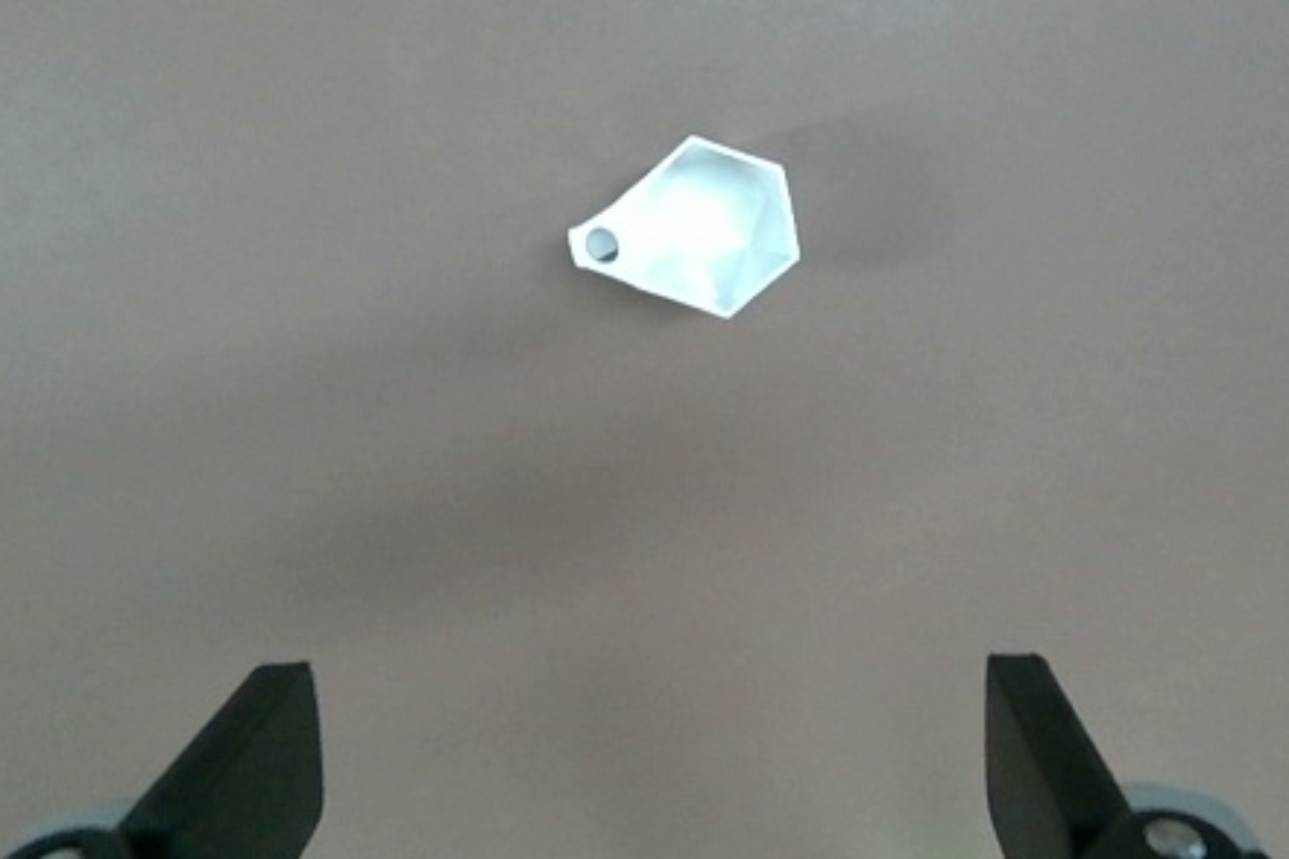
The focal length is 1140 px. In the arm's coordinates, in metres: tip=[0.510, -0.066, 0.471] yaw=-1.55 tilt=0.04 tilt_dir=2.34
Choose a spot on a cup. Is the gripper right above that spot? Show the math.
Cup: pixel (695, 227)
Going straight down, the gripper lands at: (724, 265)
Gap right in the picture ~ -0.015 m
Gap up in the picture ~ 0.019 m
Picture right, in the arm's axes = (cos(yaw), sin(yaw)) = (cos(-1.55), sin(-1.55)) = (0.021, -1.000)
Picture up, in the arm's axes = (-sin(yaw), cos(yaw)) = (1.000, 0.021)
Move = gap right * picture right + gap up * picture up = -0.015 * (0.021, -1.000) + 0.019 * (1.000, 0.021) = (0.019, 0.015) m
Target = tip + move = (0.510, -0.066) + (0.019, 0.015) = (0.529, -0.051) m
Length of the move = sqrt(0.019**2 + 0.015**2) = 0.024 m
Lined up (within 0.02 m)? 0.024 >= 0.02, so no
